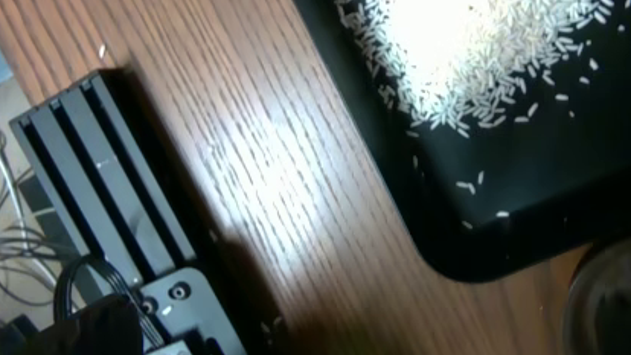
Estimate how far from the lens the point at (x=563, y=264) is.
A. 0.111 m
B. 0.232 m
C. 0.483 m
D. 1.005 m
B. 0.232 m
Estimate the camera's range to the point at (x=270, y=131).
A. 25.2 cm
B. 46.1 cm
A. 25.2 cm
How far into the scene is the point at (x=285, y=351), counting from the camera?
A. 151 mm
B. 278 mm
B. 278 mm
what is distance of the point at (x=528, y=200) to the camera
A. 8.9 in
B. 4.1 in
A. 8.9 in
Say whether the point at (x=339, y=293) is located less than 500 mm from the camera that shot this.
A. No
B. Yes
B. Yes
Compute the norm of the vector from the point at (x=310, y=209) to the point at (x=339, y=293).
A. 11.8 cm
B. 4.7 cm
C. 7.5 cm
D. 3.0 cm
B. 4.7 cm
